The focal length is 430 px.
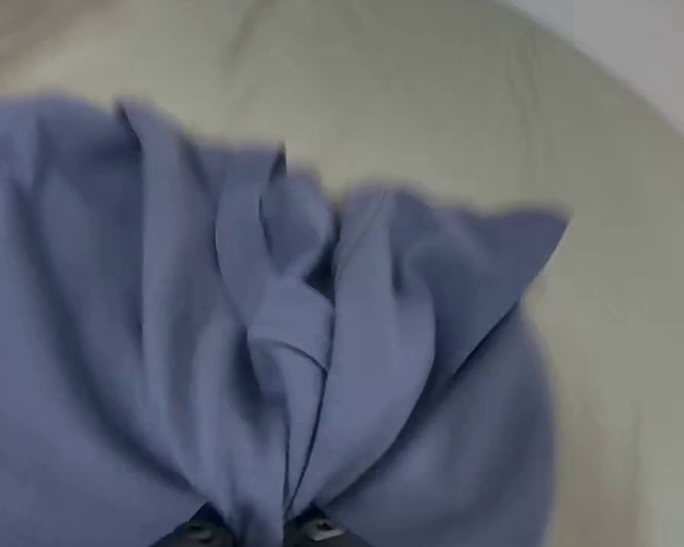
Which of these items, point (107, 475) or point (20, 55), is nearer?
point (107, 475)

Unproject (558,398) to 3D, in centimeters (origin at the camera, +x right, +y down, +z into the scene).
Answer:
(9.5, 5.0, 17.1)

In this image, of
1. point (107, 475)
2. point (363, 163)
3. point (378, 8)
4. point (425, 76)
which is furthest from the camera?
point (378, 8)

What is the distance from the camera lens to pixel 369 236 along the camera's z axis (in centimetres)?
16.7

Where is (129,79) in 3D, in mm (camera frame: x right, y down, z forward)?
(-104, -104, 194)

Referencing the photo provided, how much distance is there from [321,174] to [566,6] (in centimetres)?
95.1

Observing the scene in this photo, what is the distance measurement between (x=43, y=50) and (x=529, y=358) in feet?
0.979

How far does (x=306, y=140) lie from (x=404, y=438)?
0.142 m

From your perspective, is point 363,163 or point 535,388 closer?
point 535,388

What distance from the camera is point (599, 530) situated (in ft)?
0.467

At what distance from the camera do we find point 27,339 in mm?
102

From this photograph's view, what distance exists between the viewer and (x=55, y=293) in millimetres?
115

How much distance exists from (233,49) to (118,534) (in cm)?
25.7

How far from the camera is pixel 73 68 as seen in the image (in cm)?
18.9

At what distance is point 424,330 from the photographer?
0.492 feet

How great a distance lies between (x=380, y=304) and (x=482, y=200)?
11.7cm

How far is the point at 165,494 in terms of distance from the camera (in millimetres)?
95

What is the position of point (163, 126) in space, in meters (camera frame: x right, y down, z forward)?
(-0.072, -0.063, 0.166)

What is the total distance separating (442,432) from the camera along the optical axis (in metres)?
0.139

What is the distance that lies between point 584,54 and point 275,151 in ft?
2.794

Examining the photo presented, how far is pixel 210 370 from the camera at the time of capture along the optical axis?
0.373 feet

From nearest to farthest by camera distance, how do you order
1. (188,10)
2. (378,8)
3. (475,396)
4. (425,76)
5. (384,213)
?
(475,396)
(384,213)
(188,10)
(425,76)
(378,8)

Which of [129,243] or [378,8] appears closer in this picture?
[129,243]
